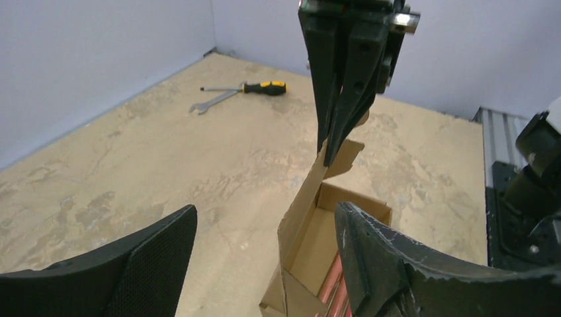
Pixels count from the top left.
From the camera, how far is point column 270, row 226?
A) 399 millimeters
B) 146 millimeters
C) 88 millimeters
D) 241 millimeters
A
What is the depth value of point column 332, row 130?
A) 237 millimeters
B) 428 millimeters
A
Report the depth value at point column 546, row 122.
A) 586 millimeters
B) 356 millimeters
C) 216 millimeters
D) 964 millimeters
B
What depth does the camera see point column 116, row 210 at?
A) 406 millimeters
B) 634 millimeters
A
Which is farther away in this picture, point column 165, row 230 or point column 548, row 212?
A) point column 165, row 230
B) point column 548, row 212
B
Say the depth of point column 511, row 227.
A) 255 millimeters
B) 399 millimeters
B
